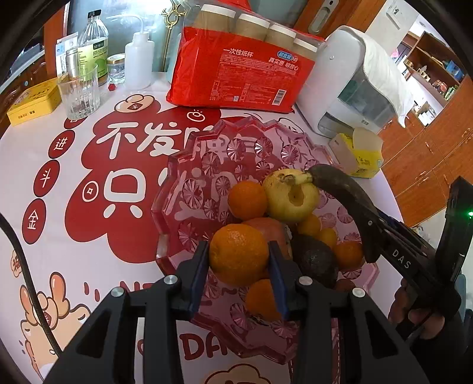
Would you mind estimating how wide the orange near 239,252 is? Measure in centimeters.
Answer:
About 3.5 cm.
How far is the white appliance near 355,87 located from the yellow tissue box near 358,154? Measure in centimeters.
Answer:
About 15.2 cm.
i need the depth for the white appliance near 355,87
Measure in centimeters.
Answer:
About 26.4 cm.
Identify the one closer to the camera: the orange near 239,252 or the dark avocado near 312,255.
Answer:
The orange.
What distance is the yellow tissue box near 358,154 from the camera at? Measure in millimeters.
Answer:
About 332 mm.
